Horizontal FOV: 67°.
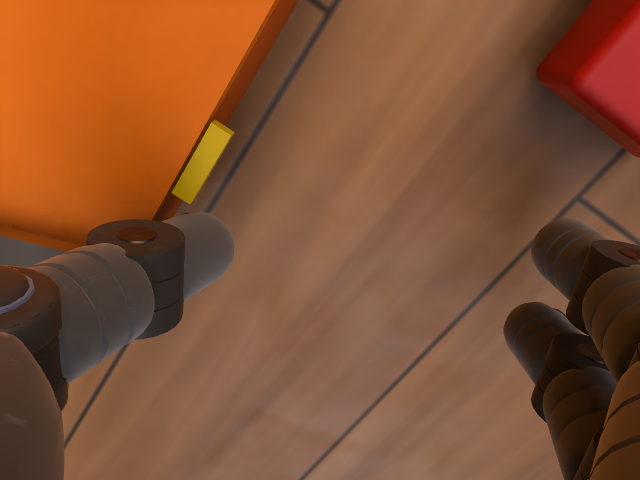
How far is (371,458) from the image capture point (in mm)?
238

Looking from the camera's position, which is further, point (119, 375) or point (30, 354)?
point (119, 375)

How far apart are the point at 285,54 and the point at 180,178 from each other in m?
0.060

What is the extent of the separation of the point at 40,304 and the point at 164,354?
13.9 centimetres

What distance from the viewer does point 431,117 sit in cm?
16.8

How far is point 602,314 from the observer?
10.8 centimetres

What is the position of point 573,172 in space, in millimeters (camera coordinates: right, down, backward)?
(91, -24, -173)

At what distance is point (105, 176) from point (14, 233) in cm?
3.3

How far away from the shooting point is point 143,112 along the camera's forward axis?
127 mm

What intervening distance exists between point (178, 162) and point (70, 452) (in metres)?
0.199

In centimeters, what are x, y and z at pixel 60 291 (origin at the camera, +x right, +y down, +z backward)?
(-5.2, 1.0, -9.7)

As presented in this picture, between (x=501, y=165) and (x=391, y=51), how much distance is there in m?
0.057

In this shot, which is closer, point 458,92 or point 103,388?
point 458,92

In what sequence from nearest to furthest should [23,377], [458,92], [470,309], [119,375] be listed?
[23,377]
[458,92]
[470,309]
[119,375]

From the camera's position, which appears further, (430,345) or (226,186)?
(430,345)

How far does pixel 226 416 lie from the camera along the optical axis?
0.233 meters

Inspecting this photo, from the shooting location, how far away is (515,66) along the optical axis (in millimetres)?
160

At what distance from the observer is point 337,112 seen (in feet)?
0.557

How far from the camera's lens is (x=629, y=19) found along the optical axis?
0.123m

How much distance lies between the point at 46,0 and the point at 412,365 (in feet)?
0.602

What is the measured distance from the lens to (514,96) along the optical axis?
6.44 inches

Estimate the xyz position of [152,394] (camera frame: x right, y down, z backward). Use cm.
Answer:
(-8.0, 7.4, -23.0)

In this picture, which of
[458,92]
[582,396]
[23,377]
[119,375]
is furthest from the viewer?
[119,375]
